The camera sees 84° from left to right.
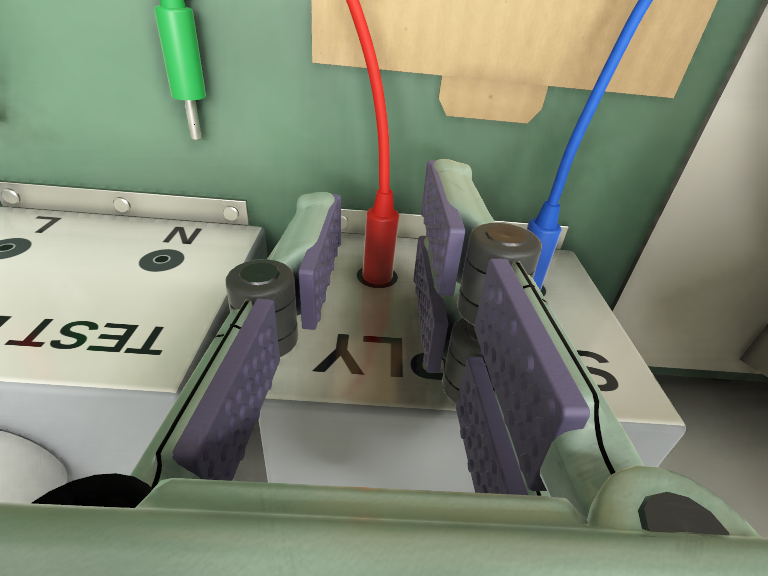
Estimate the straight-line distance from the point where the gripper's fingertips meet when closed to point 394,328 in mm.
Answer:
32

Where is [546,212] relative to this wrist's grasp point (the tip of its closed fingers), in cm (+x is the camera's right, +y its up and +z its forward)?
(5.9, 1.5, 2.3)

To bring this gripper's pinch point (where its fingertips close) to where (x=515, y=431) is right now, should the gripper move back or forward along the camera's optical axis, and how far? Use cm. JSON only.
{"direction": "back", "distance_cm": 6.3}

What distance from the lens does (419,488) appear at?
0.470 ft

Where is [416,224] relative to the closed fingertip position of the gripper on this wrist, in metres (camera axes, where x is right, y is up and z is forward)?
(0.016, 0.017, 0.065)

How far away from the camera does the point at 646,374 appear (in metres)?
0.14

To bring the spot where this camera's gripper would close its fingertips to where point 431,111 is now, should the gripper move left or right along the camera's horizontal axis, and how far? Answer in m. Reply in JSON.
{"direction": "right", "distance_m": 0.020}

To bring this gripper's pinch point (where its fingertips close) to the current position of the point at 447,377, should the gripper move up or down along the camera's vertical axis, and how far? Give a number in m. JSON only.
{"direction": "down", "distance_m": 0.035}

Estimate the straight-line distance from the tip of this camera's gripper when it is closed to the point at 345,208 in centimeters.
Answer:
6.8

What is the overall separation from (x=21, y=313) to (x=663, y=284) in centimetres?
26.4

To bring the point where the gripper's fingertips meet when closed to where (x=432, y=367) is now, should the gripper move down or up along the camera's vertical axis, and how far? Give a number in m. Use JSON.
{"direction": "down", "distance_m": 0.034}

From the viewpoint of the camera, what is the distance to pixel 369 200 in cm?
19.1

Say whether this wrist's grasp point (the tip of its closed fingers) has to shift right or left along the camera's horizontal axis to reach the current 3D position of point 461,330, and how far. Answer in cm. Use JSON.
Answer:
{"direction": "right", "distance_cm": 2.0}

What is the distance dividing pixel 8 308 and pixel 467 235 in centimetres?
14.9

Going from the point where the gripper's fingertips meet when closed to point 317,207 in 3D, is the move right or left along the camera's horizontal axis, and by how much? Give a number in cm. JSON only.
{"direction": "left", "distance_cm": 1.8}

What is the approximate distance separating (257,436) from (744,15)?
0.26 m

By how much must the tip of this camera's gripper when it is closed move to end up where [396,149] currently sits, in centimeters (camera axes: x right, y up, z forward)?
(0.7, 4.5, 4.7)

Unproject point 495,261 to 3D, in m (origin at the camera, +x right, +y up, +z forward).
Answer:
(0.021, 0.005, 0.083)

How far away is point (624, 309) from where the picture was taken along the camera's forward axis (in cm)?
22.0

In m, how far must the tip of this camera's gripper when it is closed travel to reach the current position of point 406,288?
0.04
